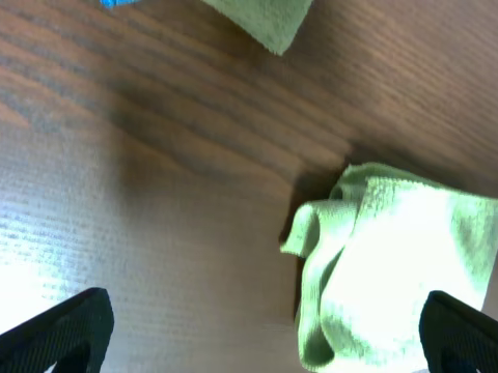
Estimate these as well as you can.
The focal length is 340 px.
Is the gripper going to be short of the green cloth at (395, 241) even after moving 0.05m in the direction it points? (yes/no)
yes
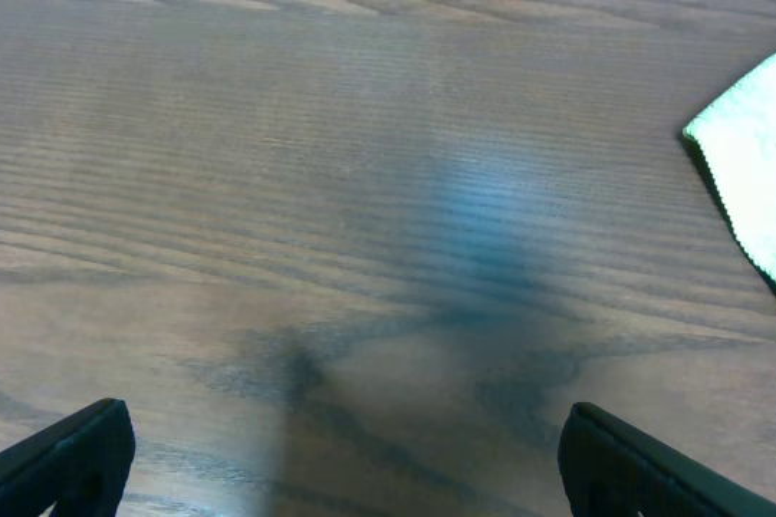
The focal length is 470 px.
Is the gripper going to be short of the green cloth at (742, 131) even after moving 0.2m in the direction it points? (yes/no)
no
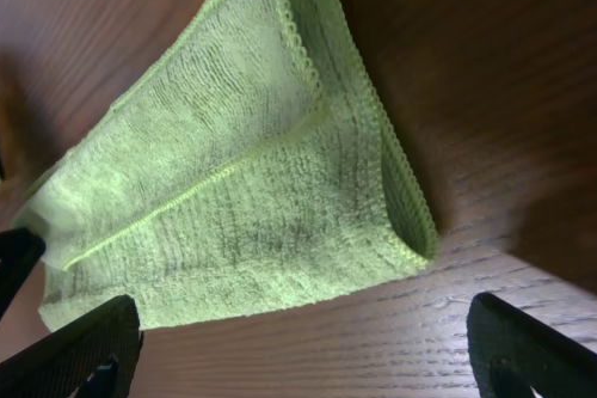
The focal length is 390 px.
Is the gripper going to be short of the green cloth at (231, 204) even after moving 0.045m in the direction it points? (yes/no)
yes
